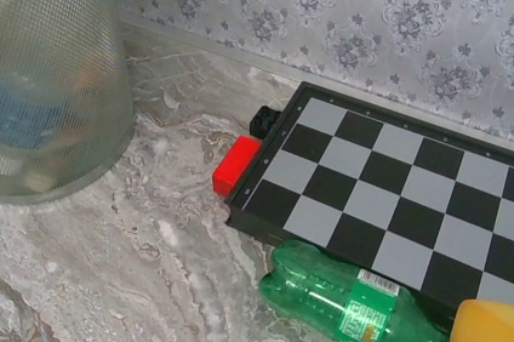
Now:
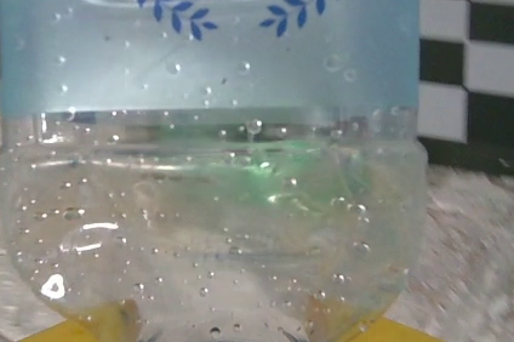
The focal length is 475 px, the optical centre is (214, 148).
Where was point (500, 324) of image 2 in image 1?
out of view
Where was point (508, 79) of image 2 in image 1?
out of view
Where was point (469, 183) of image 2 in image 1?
out of view
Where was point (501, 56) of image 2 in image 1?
out of view
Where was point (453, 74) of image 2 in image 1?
out of view
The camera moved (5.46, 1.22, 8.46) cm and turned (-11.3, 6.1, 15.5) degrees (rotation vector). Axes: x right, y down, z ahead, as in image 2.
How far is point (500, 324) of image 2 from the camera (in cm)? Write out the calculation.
In image 1: out of view, so can't triangulate
Depth: about 28.5 cm
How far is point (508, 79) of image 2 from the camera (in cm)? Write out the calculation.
In image 1: out of view, so can't triangulate
Depth: about 31.3 cm
